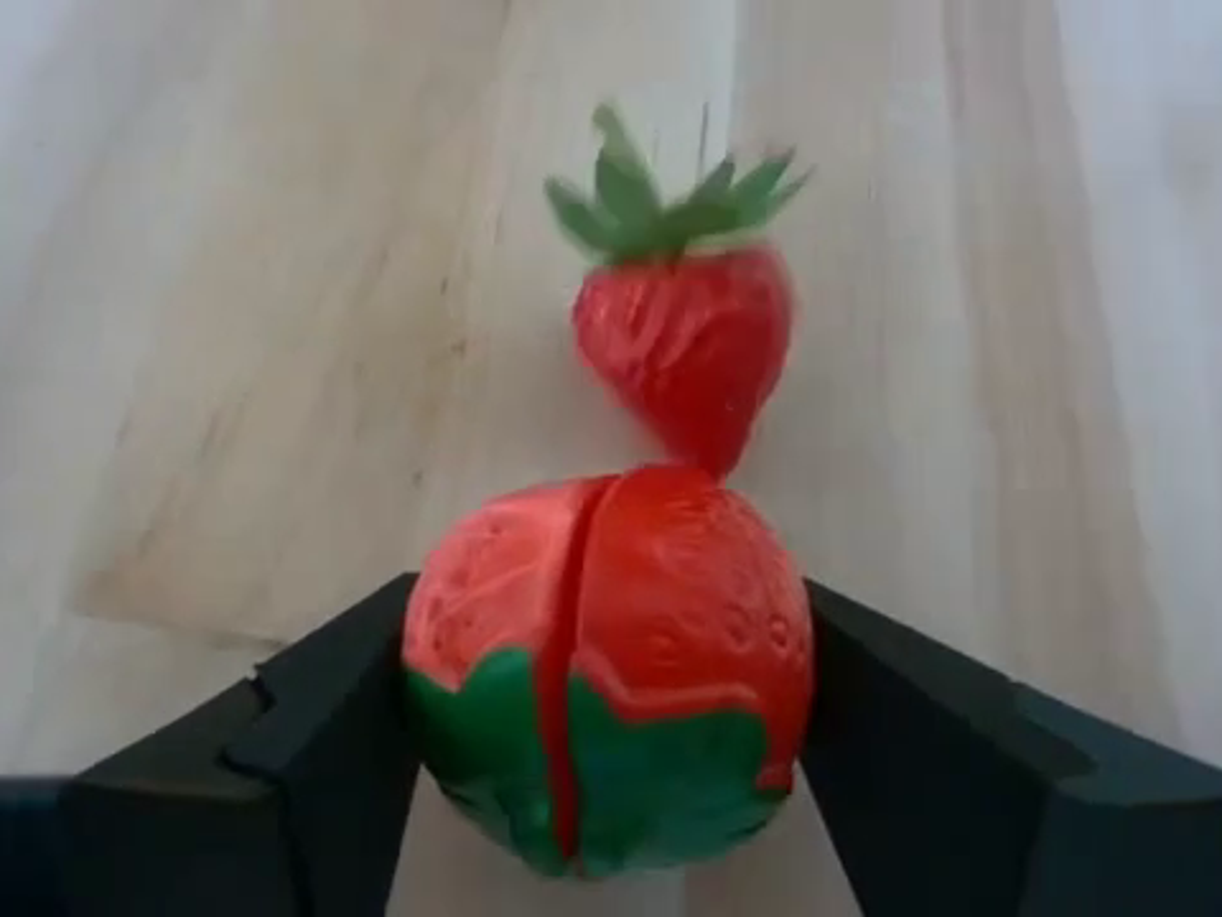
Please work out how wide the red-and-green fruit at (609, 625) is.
40 millimeters.
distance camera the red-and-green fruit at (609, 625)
74 millimeters.
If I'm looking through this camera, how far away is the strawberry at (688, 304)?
105 millimeters.
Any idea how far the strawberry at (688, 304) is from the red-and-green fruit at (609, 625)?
49 millimeters.
